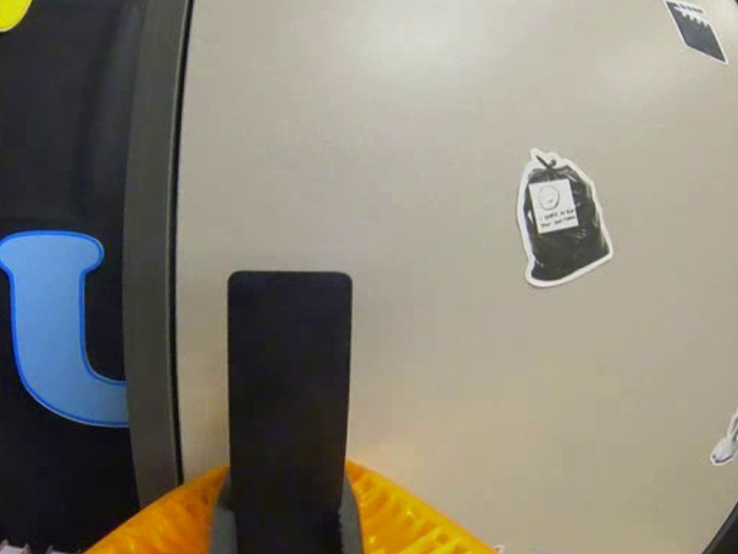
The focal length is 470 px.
Q: What is the Euclidean distance between the black bag @ (564, 219) and the shoe cabinet door @ (447, 163), in inches?
A: Just about 2.0 in.
Q: How far does the black bag @ (564, 219) lie from the point of view of this shot, in inches?
A: Looks like 6.5 in.
Q: For the log: distance between point (438, 303) and point (643, 359), in inches?
A: 4.3 in
Q: How much farther off is the shoe cabinet door @ (447, 163) than point (326, 336), in inches?
A: That's about 1.9 in.
Q: I'd like the distance from the camera to point (490, 433). In inches, please.
A: Its depth is about 6.3 in.
Q: What's the depth of point (560, 523) in this frame, in inches?
A: Depth: 7.0 in.
Q: Find the real distance, not the image one, between point (490, 433) and point (326, 336). In inches, please.
A: ~3.6 in
Q: I want to know how far point (266, 479) is from point (560, 523). In inches, please.
A: Straight line: 6.1 in.
